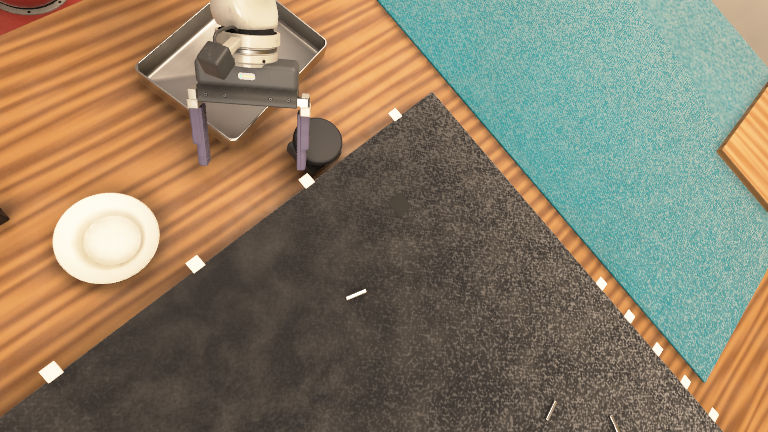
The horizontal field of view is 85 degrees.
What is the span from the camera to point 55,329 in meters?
0.483

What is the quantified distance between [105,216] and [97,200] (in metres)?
0.023

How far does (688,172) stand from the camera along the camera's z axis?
839mm

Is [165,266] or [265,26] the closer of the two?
[265,26]

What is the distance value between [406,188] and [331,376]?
26.8cm

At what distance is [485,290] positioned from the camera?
0.598 m

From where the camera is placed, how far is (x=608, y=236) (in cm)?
74.1

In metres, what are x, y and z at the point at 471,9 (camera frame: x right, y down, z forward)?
(0.161, -0.380, 0.775)

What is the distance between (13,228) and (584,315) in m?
0.764

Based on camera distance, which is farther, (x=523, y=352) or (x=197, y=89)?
(x=523, y=352)

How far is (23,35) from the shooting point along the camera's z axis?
0.547 meters

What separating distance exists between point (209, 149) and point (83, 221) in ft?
0.550

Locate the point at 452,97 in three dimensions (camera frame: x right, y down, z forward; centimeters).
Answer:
(11.8, -20.4, 72.3)

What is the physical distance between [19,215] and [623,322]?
2.742ft

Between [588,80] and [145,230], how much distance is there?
0.805m

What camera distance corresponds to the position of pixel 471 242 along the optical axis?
0.610m

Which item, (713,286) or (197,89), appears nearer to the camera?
(197,89)

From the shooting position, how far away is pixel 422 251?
58.4 centimetres

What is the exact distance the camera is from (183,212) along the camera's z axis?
1.813 ft

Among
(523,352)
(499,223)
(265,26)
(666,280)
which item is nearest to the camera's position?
(265,26)

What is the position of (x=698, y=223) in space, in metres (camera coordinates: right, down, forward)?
(0.608, 0.014, 0.813)

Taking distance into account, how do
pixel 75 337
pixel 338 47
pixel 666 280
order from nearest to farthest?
pixel 75 337 < pixel 338 47 < pixel 666 280

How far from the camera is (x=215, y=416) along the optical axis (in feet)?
1.525
